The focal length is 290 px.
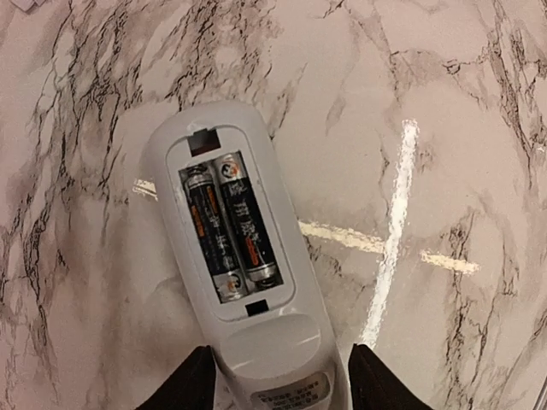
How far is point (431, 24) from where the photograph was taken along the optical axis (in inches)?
4.89

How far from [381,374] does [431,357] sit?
6.3 centimetres

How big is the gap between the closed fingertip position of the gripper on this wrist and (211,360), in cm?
2.5

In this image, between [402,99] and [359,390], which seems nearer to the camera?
[359,390]

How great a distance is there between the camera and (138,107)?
0.112m

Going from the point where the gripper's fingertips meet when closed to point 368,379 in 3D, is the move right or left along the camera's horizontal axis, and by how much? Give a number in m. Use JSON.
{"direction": "right", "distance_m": 0.025}

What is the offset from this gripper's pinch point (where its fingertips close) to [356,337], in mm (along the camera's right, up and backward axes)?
(31, 0, -16)

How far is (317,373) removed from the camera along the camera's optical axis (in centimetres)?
8.3

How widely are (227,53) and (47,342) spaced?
0.165m

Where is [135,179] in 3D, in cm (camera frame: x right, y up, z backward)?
(-5.9, 1.3, -10.9)

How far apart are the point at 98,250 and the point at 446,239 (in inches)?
6.01

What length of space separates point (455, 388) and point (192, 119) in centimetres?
17.2

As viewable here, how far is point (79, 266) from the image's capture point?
105 millimetres

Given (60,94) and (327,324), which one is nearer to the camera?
(327,324)

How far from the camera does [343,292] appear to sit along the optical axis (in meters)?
0.110

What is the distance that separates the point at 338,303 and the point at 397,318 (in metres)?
0.028

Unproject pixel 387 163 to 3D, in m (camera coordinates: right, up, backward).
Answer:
(0.046, 0.020, -0.116)

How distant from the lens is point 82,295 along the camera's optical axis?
0.104m

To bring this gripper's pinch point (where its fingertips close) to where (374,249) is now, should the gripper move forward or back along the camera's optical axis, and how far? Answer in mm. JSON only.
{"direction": "forward", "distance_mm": 19}

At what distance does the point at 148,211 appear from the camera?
10.9 cm

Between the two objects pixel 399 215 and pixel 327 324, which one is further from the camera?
pixel 399 215

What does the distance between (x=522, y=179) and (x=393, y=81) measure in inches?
3.63

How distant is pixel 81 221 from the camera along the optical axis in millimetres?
107

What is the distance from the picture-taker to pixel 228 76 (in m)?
0.115

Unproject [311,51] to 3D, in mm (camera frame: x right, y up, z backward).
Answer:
(15, 73, -118)
